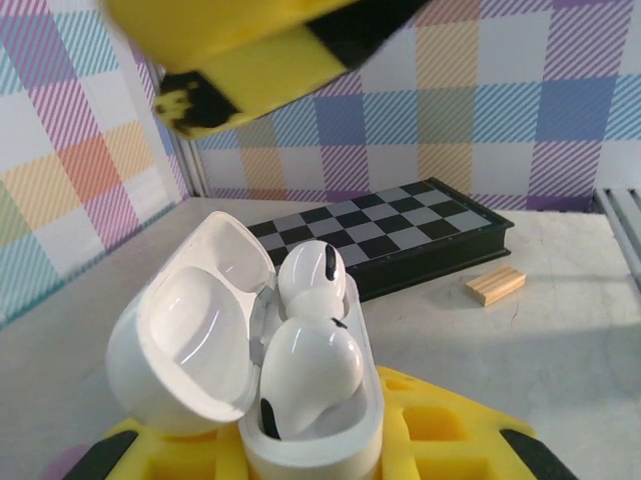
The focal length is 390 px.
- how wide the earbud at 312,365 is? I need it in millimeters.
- approx. 15 mm
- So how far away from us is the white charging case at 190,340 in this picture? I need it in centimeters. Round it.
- approx. 6 cm
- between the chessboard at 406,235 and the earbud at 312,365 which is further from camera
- the chessboard
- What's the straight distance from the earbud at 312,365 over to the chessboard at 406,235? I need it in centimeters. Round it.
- approx. 43 cm
